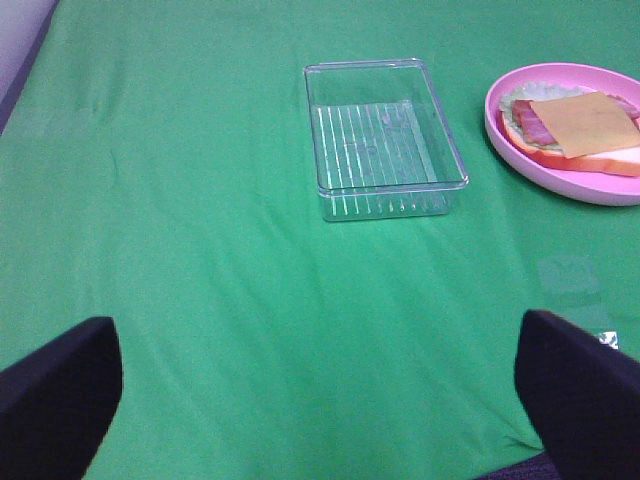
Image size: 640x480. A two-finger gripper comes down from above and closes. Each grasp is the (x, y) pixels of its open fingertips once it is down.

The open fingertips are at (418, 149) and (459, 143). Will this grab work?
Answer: Yes

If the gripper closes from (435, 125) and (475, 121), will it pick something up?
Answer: No

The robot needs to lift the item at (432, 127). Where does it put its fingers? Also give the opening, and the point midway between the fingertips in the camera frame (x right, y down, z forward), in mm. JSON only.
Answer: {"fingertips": [[413, 139], [459, 139]], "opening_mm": 47, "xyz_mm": [123, -81, 514]}

